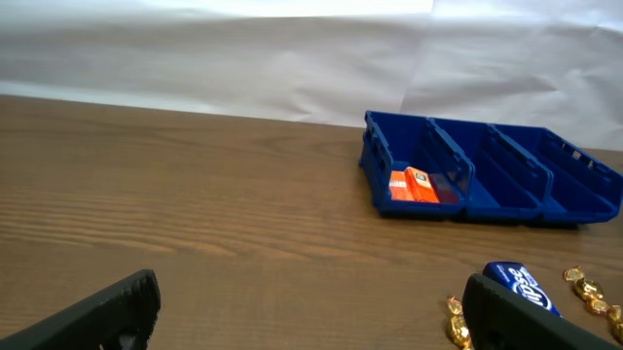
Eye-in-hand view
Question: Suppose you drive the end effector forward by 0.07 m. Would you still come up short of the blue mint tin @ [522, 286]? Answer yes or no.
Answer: yes

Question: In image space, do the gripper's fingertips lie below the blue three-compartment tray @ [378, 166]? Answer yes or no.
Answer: Yes.

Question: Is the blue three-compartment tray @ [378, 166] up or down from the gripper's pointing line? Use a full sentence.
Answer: In the gripper's own frame, the vertical direction toward the blue three-compartment tray @ [378, 166] is down.

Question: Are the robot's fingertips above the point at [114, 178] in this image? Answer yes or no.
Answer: No.

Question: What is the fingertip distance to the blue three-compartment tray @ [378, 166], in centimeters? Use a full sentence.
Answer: Distance from the claw tips to the blue three-compartment tray @ [378, 166] is estimated at 32.2 cm.

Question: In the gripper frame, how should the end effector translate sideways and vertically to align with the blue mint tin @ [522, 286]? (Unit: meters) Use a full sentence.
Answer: In the gripper's frame, pointing the fingers straight at the blue mint tin @ [522, 286] calls for a shift of 0.191 m right and 0.145 m down.

